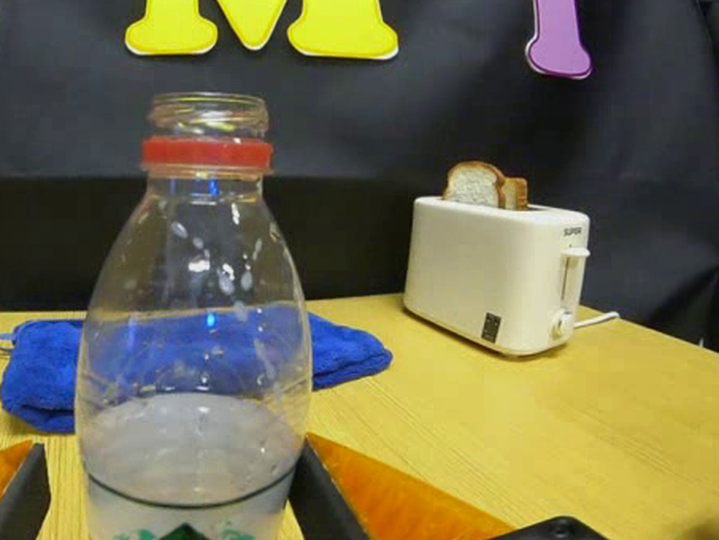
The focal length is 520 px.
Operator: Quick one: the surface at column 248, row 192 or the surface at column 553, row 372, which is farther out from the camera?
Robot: The surface at column 553, row 372.
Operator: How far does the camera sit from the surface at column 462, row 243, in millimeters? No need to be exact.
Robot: 532 mm.
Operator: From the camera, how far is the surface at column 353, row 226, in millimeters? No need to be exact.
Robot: 622 mm.
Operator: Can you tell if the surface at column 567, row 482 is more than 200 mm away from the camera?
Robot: Yes.
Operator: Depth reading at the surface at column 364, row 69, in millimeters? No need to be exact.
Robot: 575 mm.
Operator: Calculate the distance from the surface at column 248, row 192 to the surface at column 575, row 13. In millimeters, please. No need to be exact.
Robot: 798 mm.
